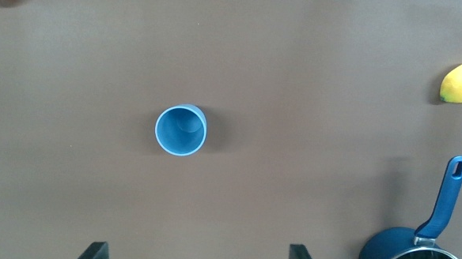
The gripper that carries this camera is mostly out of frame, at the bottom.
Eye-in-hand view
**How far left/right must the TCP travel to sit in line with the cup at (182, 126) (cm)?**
6.0 centimeters left

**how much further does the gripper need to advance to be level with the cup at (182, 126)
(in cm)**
Approximately 42.3 centimeters

